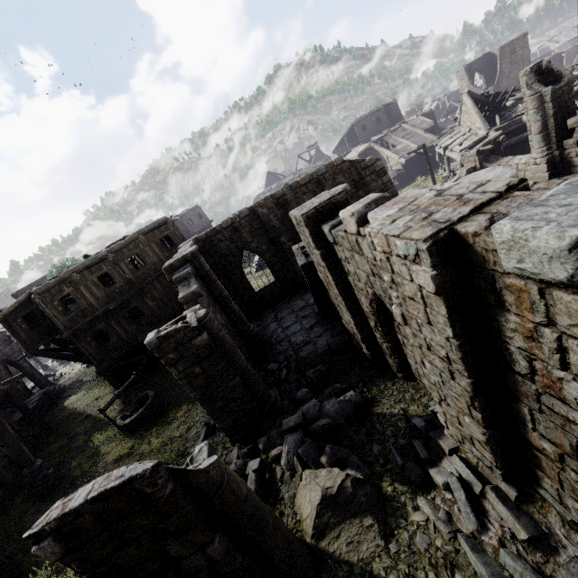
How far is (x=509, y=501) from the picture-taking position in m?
4.34

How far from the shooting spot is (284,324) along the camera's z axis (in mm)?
15820

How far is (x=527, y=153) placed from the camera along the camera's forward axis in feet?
75.0

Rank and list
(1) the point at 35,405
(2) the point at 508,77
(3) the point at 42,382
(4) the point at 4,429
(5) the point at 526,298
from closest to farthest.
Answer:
(5) the point at 526,298 → (4) the point at 4,429 → (1) the point at 35,405 → (3) the point at 42,382 → (2) the point at 508,77

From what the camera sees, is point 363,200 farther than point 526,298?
Yes

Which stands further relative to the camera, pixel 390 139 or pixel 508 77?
pixel 508 77

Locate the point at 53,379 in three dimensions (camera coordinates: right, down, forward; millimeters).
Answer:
(-24078, 9289, 29578)

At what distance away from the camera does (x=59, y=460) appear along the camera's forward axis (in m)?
13.6

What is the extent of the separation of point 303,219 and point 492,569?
6.93 meters

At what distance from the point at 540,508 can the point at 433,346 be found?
2842mm

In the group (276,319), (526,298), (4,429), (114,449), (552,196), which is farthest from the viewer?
(276,319)

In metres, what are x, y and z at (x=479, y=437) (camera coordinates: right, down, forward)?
(2.78, 2.17, 4.23)

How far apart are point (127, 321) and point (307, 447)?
16.4 metres

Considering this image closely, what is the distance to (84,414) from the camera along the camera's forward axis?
18.2 m

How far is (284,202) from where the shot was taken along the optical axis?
17125 mm

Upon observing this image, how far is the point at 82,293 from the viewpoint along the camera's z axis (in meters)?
17.6

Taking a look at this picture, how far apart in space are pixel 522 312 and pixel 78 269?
20.9 m

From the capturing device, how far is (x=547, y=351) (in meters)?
2.68

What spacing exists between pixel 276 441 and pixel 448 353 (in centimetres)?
558

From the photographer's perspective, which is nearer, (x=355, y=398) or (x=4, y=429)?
(x=355, y=398)

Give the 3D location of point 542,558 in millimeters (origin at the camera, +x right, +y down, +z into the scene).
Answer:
(3385, 3602, 3861)

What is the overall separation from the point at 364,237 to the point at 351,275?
2.22 meters

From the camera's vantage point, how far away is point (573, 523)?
393 cm
